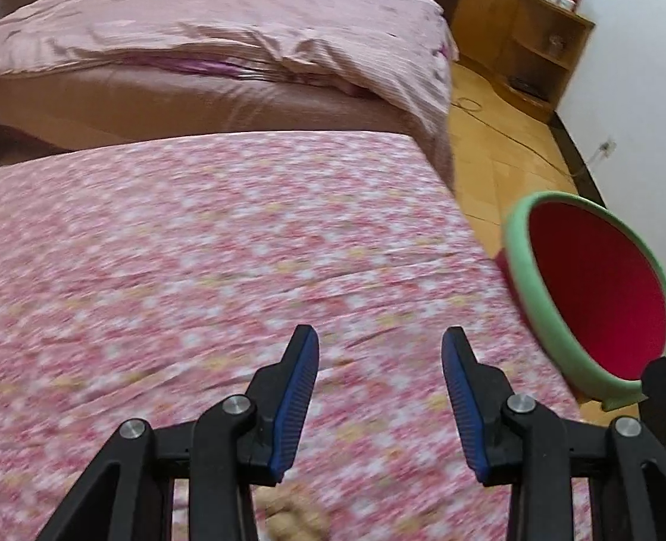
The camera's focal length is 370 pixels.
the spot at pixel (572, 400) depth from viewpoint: 8.8 in
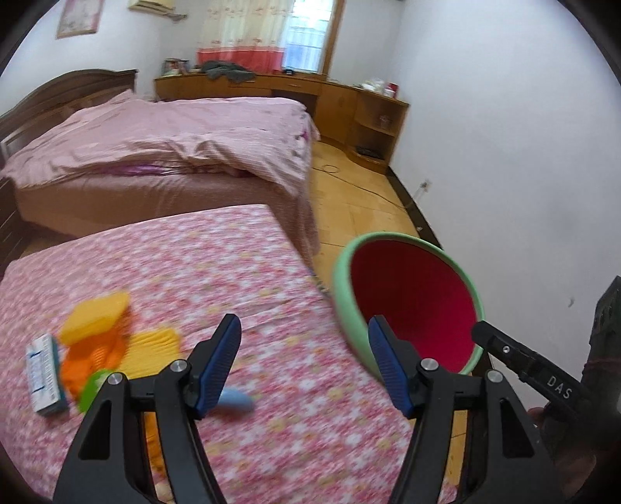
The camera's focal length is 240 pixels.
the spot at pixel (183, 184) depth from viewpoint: 26.3 in
